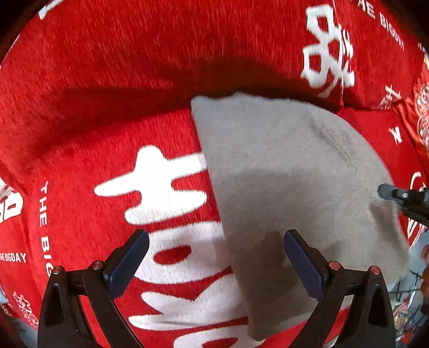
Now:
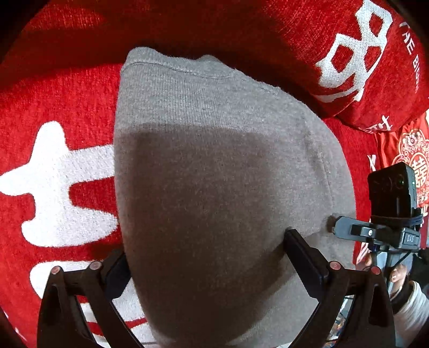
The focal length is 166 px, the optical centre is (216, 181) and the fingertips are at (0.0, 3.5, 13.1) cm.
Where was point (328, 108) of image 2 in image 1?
[332, 101]
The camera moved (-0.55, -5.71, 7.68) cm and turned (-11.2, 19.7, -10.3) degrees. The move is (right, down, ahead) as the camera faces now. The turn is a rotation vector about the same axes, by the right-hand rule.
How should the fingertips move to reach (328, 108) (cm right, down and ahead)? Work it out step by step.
In image 1: (332, 101)
Lens distortion: too large to triangulate
Depth ≈ 17.6 cm
Right of the camera ≈ 15.8 cm
Down from the camera ≈ -10.3 cm
Offset = (right, down, depth) - fingertips = (15.8, -10.3, 17.6) - (0.0, 3.5, 13.1) = (15.8, -13.8, 4.5) cm
If I closed now, would that point be between the fingertips? no
